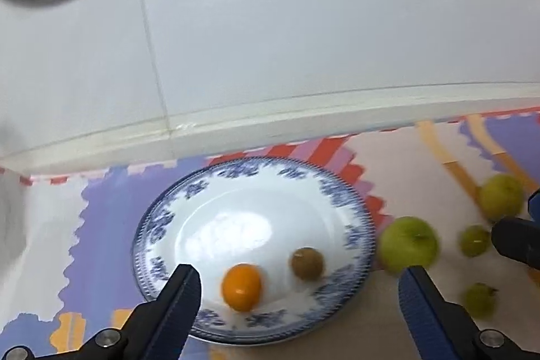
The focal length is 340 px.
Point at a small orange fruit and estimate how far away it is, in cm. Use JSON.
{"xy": [242, 285], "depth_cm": 24.2}
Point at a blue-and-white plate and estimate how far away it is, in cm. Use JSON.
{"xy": [255, 211], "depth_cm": 33.5}
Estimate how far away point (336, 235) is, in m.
0.304
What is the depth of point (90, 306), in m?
0.248
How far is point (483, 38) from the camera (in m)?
0.394
